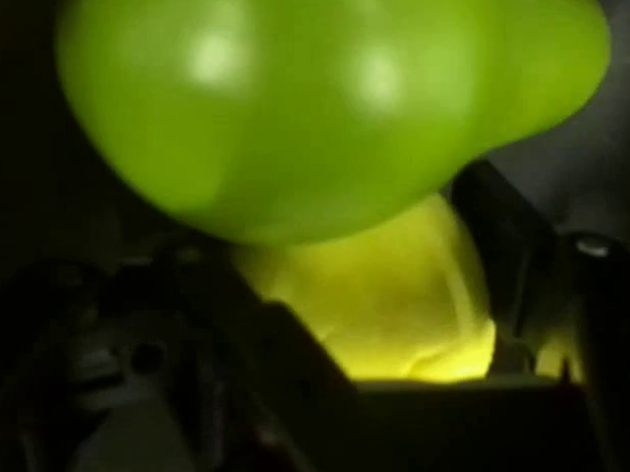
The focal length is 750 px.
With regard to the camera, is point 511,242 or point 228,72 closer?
point 228,72

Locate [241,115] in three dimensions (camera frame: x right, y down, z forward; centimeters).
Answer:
(-1.0, -1.7, 10.5)

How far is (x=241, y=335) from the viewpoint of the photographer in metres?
0.095

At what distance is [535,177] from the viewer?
0.189 meters

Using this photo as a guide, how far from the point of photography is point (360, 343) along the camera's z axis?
13.6cm

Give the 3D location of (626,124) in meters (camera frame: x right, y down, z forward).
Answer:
(0.070, -0.026, 0.178)

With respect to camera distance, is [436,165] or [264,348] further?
[436,165]

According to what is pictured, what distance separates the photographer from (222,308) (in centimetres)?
10.2

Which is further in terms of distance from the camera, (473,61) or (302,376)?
(473,61)

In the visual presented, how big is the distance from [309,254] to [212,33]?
1.91 inches

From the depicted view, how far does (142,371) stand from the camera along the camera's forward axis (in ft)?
0.380

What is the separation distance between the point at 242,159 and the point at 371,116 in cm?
2.0

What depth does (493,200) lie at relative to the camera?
5.81 inches

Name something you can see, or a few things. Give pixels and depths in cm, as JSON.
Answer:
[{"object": "yellow fruit", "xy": [402, 300], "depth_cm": 13.8}]

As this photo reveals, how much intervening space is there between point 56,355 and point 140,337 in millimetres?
14

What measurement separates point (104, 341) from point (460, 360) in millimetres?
67

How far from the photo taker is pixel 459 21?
0.106 m

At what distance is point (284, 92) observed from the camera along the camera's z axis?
104 mm
